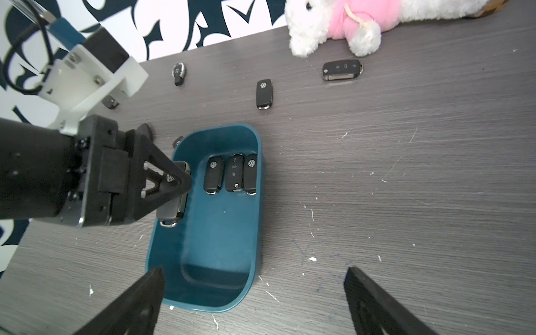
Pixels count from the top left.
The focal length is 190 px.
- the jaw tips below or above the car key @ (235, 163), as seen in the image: below
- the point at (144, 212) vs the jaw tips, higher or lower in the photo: higher
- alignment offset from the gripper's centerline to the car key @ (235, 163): left 0.05 m / down 0.05 m
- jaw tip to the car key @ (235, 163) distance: 0.25 m
